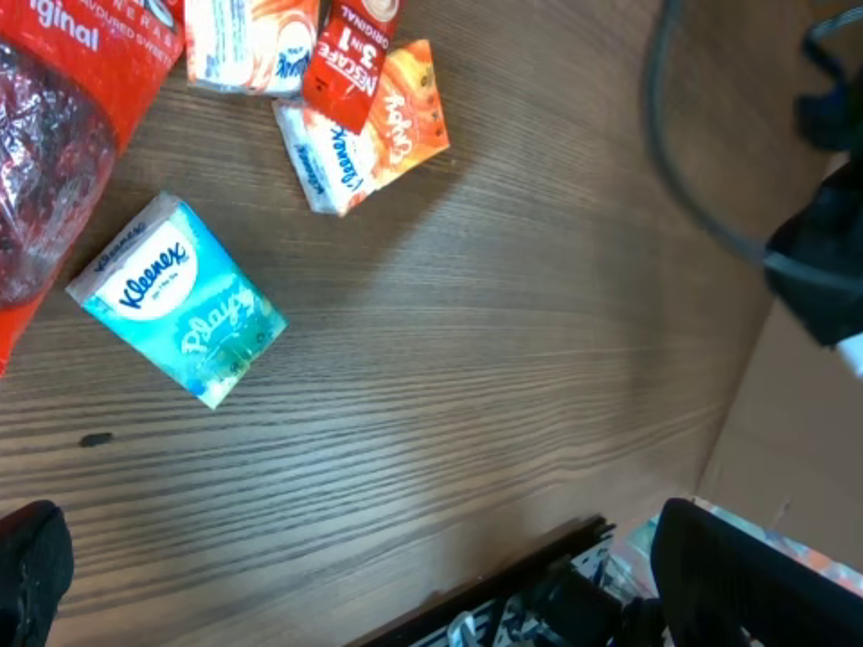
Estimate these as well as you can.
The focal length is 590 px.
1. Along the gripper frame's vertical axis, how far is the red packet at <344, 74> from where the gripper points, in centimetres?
The gripper should go 6.0 cm up.
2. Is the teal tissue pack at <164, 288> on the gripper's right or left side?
From what I can see, left.
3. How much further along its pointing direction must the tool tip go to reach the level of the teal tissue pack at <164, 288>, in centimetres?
About 12.3 cm, forward only.
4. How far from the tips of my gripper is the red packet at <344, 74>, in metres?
0.185 m from the fingertips.
